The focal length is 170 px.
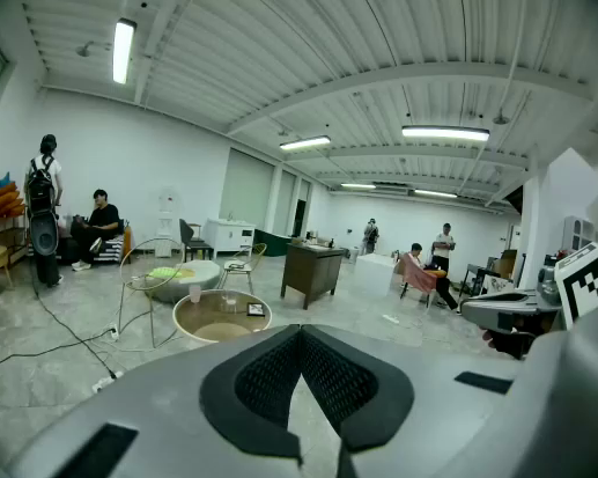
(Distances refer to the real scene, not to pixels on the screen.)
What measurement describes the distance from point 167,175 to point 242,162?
1.815 meters

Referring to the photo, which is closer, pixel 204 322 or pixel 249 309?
pixel 204 322

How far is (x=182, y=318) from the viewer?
0.817m

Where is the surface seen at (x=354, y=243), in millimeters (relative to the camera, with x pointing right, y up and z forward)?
(1760, -145, 5407)

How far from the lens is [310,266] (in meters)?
1.993

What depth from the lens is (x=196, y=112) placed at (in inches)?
102.64

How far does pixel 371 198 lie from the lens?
5317 millimetres

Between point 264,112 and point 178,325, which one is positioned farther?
point 264,112

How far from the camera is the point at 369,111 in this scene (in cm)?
213.5

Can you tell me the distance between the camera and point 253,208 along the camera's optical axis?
14.935ft

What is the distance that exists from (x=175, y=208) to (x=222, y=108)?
2032 millimetres

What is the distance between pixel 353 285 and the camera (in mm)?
3230

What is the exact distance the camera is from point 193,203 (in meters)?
3.182

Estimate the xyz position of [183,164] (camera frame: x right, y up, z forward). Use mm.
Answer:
(-2224, 1441, 2857)

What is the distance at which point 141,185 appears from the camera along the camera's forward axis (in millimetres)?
2354

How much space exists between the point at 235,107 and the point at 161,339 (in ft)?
11.092

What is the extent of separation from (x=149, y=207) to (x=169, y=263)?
109.6cm

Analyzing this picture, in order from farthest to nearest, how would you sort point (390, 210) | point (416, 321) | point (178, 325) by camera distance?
point (390, 210), point (416, 321), point (178, 325)

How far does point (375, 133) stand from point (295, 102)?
152.7 centimetres

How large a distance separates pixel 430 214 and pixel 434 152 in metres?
2.683

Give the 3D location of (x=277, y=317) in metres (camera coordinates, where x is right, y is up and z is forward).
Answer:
(-0.229, -0.830, 1.735)

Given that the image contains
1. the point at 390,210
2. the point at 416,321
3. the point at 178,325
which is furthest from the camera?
the point at 390,210
